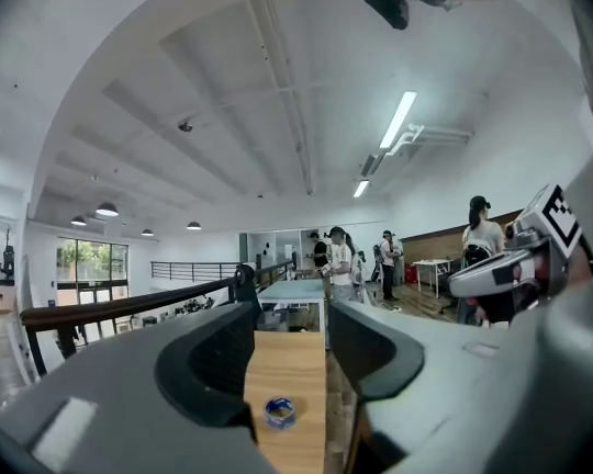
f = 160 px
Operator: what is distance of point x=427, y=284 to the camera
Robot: From where the picture was taken, point x=427, y=284 is about 397 centimetres away.
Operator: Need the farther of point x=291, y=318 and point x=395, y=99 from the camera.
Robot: Of point x=291, y=318 and point x=395, y=99, the one farther from the camera is point x=291, y=318.
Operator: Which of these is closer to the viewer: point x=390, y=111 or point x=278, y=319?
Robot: Out of point x=390, y=111 and point x=278, y=319, closest to the camera is point x=278, y=319.
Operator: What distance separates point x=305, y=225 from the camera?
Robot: The camera is separated from point x=305, y=225 by 586 centimetres.
